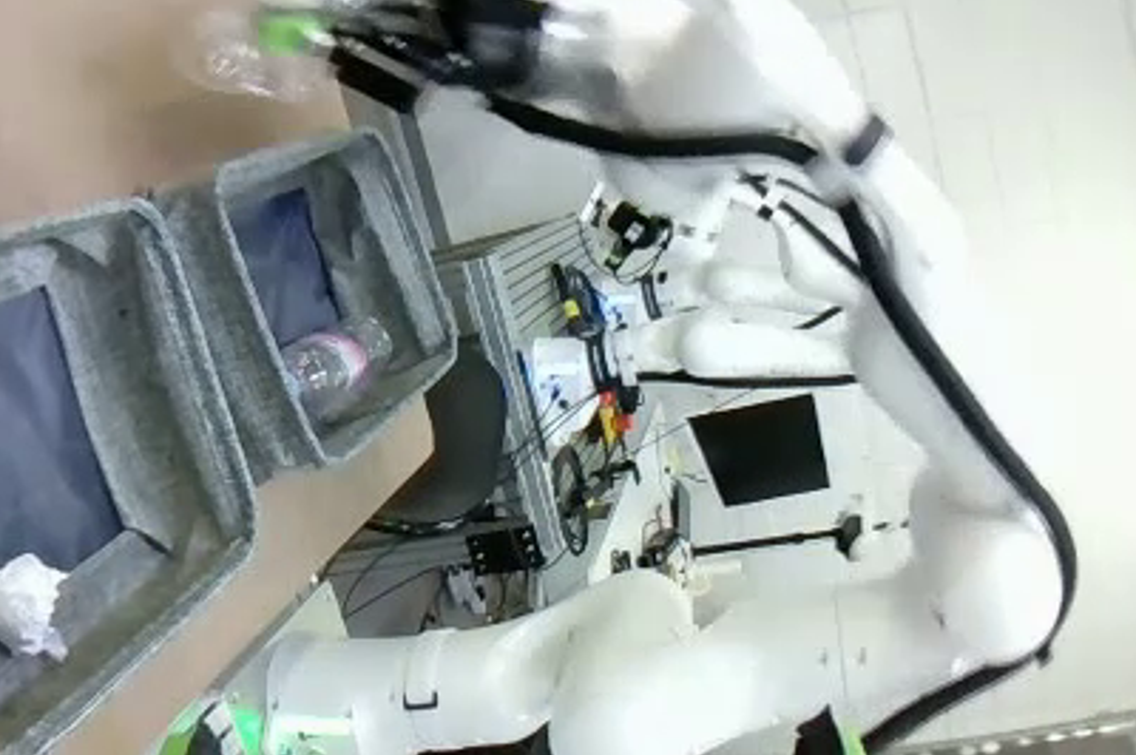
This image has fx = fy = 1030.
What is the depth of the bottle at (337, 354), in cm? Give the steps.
True size ≈ 5.6 cm
Endpoints: (325, 330), (357, 394)
Size in pixels = √((357 − 325)² + (394 − 330)²) = 72 px
Depth = focal length × true size / size in pixels = 1030 × 5.6 / 72 = 80.1 cm
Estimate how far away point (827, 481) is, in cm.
300.7
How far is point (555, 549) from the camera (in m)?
2.074
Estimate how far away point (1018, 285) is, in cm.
304.8
